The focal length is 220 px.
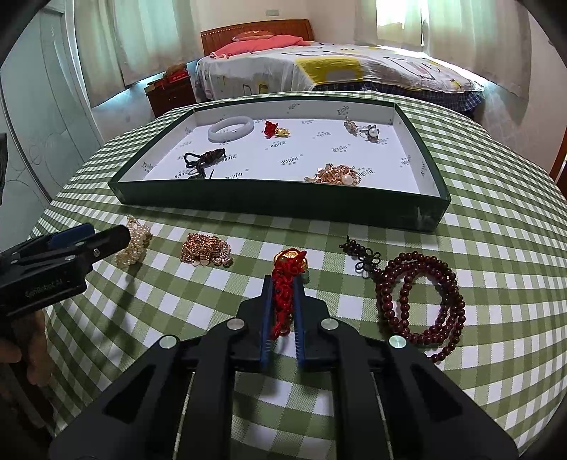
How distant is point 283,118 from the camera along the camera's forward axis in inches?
11.98

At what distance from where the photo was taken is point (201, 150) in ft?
0.88

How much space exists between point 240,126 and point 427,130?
0.975ft

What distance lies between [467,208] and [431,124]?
206 millimetres

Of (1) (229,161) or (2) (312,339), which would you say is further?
(1) (229,161)

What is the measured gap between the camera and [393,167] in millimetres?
199

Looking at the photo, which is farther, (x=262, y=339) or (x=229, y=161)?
(x=229, y=161)

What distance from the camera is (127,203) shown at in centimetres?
21.3

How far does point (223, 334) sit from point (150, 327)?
9.1cm

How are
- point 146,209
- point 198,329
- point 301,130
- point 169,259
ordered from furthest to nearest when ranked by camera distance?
point 301,130 → point 146,209 → point 169,259 → point 198,329

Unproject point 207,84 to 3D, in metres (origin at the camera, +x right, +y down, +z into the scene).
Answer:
(-0.647, -1.235, 1.496)

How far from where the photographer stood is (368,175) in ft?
0.64

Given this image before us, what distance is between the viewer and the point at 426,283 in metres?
0.12

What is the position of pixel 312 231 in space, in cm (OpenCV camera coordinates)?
(2.1, 0.2, 15.9)

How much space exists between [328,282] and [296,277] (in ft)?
0.09

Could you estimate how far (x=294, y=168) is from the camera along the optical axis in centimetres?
21.1

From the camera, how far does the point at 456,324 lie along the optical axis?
90mm
